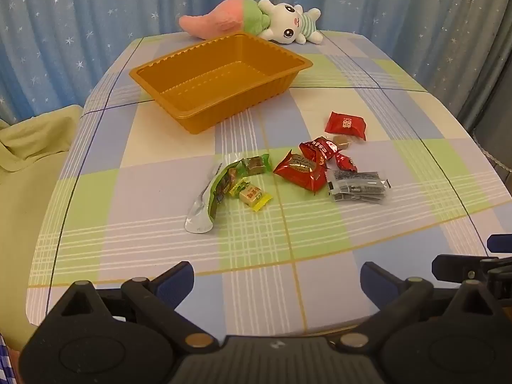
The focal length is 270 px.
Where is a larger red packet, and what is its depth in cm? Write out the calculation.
Location: (345, 125)
Endpoints: (327, 121), (365, 129)
Apparent size = √((365 − 327)² + (129 − 121)²) = 39 px
Physical size ≈ 6.4 cm
Depth = focal length × physical size ÷ apparent size = 270 × 6.4 ÷ 39 = 44.3 cm
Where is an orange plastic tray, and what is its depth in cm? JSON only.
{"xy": [170, 73], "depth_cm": 44.6}
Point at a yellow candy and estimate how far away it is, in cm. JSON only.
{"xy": [254, 196], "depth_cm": 31.8}
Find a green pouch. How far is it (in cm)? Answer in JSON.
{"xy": [220, 188], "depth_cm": 30.2}
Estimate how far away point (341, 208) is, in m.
0.332
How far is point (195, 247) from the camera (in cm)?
28.3
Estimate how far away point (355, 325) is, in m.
0.247
